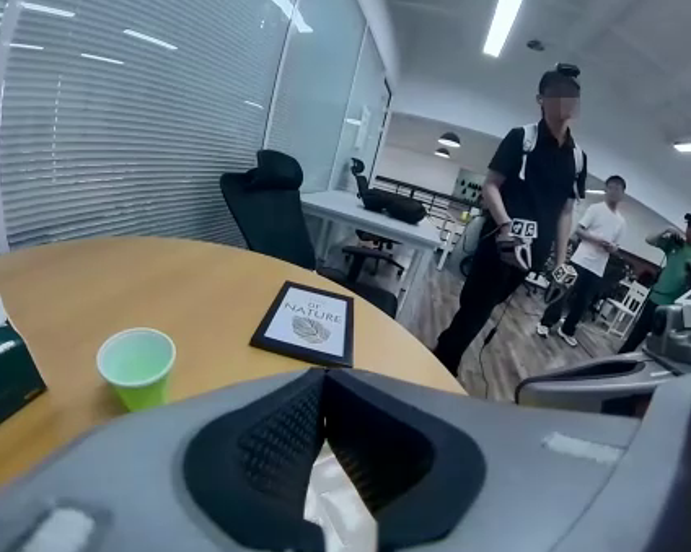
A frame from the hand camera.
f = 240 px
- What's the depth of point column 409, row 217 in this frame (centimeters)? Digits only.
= 167.4
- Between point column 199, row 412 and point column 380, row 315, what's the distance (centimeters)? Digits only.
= 46.7
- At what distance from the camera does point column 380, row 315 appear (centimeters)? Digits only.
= 51.4
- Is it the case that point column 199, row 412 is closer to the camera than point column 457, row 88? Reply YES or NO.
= YES
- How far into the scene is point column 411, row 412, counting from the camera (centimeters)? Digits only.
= 7.0
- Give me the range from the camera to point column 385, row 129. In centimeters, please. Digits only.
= 369.1
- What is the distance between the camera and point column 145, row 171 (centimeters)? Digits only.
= 59.9
